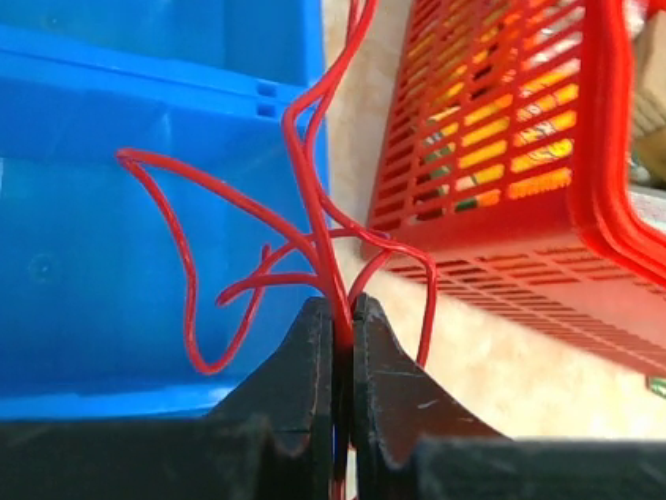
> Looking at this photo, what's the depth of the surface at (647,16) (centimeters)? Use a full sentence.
The camera is separated from the surface at (647,16) by 50.9 cm.
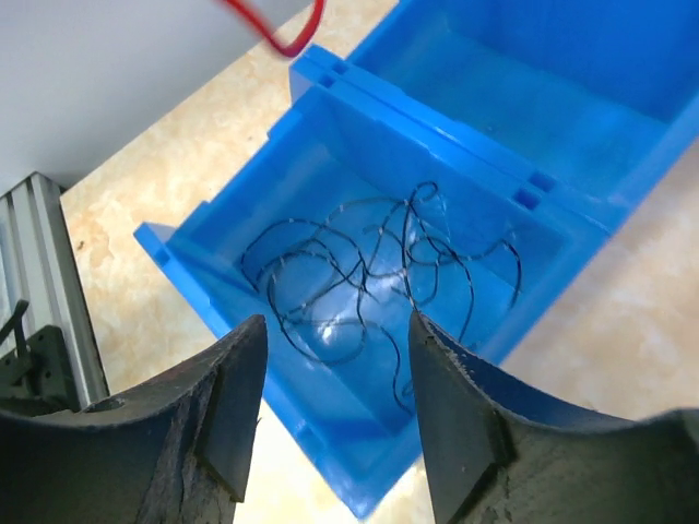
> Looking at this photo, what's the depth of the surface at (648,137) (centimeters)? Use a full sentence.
The camera is separated from the surface at (648,137) by 28.5 cm.
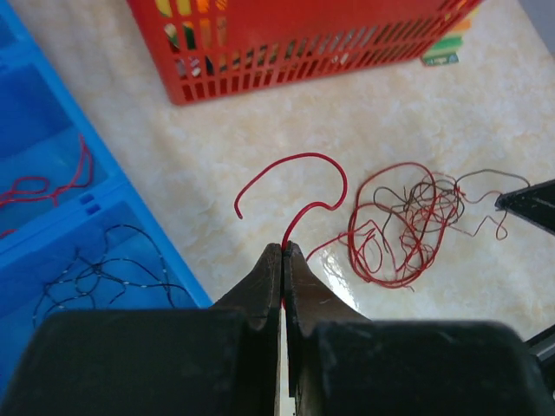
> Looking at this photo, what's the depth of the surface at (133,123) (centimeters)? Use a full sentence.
The camera is separated from the surface at (133,123) by 41.6 cm.
